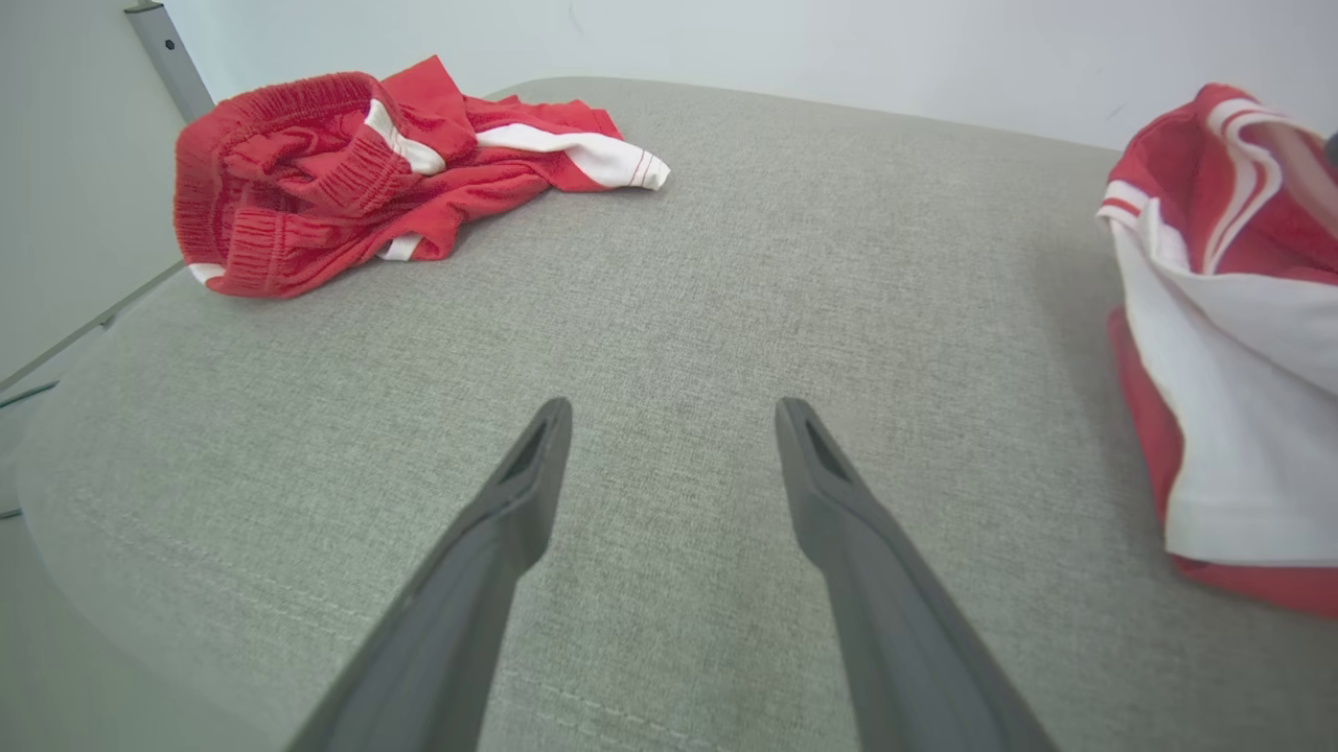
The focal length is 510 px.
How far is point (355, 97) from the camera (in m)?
0.224
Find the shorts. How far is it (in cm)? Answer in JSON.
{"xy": [344, 178], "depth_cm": 19.7}
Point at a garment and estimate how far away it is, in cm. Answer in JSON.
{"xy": [1235, 417], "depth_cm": 13.9}
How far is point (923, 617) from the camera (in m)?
0.062
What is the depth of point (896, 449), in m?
0.169
